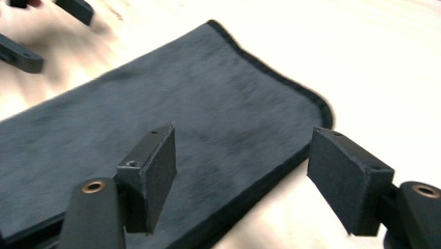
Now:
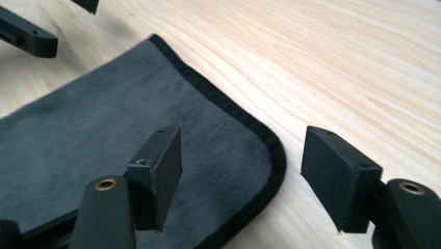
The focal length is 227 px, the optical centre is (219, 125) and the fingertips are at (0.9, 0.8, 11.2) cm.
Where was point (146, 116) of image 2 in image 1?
[210, 84]
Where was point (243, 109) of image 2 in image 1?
[292, 80]
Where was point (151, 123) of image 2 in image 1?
[216, 90]
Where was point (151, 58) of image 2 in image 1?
[210, 39]
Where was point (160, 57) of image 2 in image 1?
[218, 38]
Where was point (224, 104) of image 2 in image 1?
[276, 76]
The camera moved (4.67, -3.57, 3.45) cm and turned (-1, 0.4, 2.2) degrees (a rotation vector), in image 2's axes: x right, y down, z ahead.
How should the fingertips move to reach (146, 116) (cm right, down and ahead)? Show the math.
Match in image 1: (210, 84)
Lens distortion: small
Without the rotation = (210, 84) rotated by (1, -0.4, -2.2) degrees = (207, 80)
Shift in x = 207 - 146 = 61 px
Pixels from centre = 207 - 219 = -12 px
Depth = (focal length · move right - pixels from centre · move ahead) / shift = (227 · 4.67 - (-12) · 3.45) / 61 = (1060.09 - (-41.4)) / 61 = 1101.49 / 61 = 18.1 cm
Right of the camera = (x - centre x) · depth / focal length = (146 - 219) · 18.1 / 227 = -5.8 cm
Down from the camera = (y - centre y) · depth / focal length = (116 - 125) · 18.1 / 227 = -0.7 cm
From the fingertips = (right, down, depth) - fingertips = (-5.8, -0.7, 18.1) - (0.9, 0.8, 11.2) = (-6.7, -1.5, 6.9) cm
Between the fingers? no
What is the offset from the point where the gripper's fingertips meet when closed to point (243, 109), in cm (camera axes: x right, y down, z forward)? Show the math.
Match in image 1: (292, 80)
Lens distortion: small
Without the rotation = (292, 80) rotated by (1, -0.4, -2.2) degrees = (289, 73)
Shift in x = 289 - 243 = 46 px
Pixels from centre = 289 - 219 = 70 px
Depth = (focal length · move right - pixels from centre · move ahead) / shift = (227 · 4.67 - 70 · 3.45) / 46 = (1060.09 - 241.5) / 46 = 818.59 / 46 = 17.8 cm
Right of the camera = (x - centre x) · depth / focal length = (243 - 219) · 17.8 / 227 = 1.9 cm
Down from the camera = (y - centre y) · depth / focal length = (109 - 125) · 17.8 / 227 = -1.3 cm
From the fingertips = (right, down, depth) - fingertips = (1.9, -1.3, 17.8) - (0.9, 0.8, 11.2) = (1.0, -2.1, 6.6) cm
Between the fingers? no
